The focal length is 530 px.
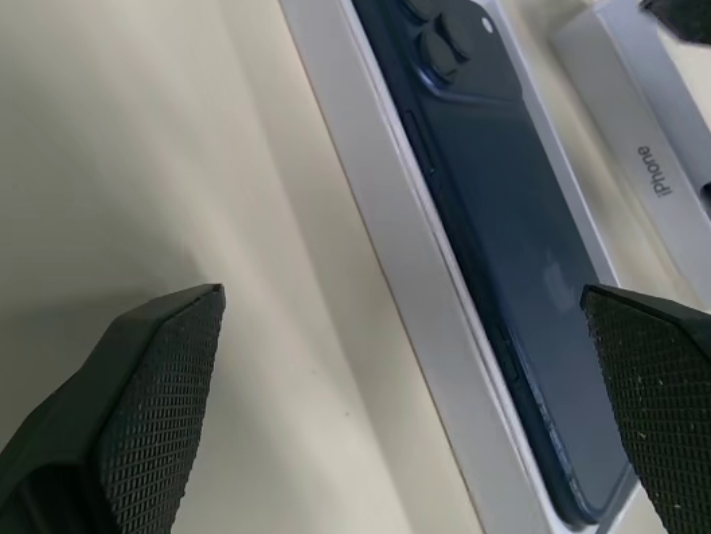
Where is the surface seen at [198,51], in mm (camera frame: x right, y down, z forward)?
(-41, -56, 135)

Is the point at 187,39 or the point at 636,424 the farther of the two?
the point at 187,39

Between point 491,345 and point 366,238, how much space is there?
47 millimetres

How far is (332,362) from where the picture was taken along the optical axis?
0.444 ft

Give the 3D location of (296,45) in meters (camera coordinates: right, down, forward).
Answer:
(-0.018, -0.068, 0.160)

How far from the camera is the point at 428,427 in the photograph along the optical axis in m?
0.151

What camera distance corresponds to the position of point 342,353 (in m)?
0.138

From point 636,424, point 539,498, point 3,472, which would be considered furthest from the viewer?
point 539,498

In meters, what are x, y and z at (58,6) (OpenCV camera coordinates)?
(-0.064, -0.057, 0.112)

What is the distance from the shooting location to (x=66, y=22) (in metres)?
0.112

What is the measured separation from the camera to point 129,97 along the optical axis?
0.117m

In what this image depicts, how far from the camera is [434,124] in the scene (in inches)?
5.60

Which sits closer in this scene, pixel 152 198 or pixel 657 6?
pixel 152 198

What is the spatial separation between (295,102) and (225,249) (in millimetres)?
55

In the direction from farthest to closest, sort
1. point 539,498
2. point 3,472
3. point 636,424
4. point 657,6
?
point 657,6 > point 539,498 > point 636,424 > point 3,472

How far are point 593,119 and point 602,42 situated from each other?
0.044 m

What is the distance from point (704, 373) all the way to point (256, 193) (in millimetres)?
102

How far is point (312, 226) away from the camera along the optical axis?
0.471ft

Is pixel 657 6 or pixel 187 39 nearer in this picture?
pixel 187 39

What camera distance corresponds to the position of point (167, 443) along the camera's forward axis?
0.073 m

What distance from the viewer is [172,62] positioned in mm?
129

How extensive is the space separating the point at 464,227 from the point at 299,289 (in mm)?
46

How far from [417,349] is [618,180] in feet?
0.747
